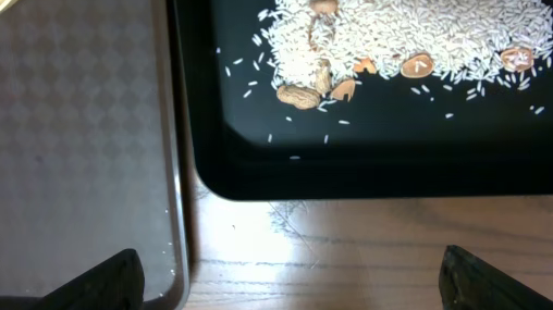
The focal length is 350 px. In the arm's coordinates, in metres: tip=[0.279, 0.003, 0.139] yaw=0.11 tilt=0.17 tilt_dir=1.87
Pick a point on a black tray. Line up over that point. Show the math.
Black tray: pixel (503, 150)
Where the gripper would land: (292, 143)
Error right in the image ≈ 0.139 m
Error up in the image ≈ -0.003 m
Image right, in the arm's axes = (cos(yaw), sin(yaw)) = (cos(0.11), sin(0.11)) = (0.994, 0.110)
Image up, in the arm's axes = (-sin(yaw), cos(yaw)) = (-0.110, 0.994)
Move = error right × image right + error up × image up = 0.139 × (0.994, 0.110) + (-0.003) × (-0.110, 0.994) = (0.138, 0.012) m
Goal = tip + move = (0.279, 0.003) + (0.138, 0.012) = (0.417, 0.015) m
Distance to move = √(0.138² + 0.012²) = 0.139 m
Already lined up (within 0.02 m)? 0.139 ≥ 0.02, so no
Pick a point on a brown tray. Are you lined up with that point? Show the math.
Brown tray: pixel (61, 190)
Where the gripper would land: (292, 143)
Error right in the image ≈ -0.170 m
Error up in the image ≈ -0.039 m
Image right, in the arm's axes = (cos(yaw), sin(yaw)) = (cos(0.11), sin(0.11)) = (0.994, 0.110)
Image up, in the arm's axes = (-sin(yaw), cos(yaw)) = (-0.110, 0.994)
Move = error right × image right + error up × image up = -0.170 × (0.994, 0.110) + (-0.039) × (-0.110, 0.994) = (-0.165, -0.057) m
Goal = tip + move = (0.279, 0.003) + (-0.165, -0.057) = (0.114, -0.054) m
Distance to move = √((-0.165)² + (-0.057)²) = 0.175 m
Lined up (within 0.02 m)? 0.175 ≥ 0.02, so no
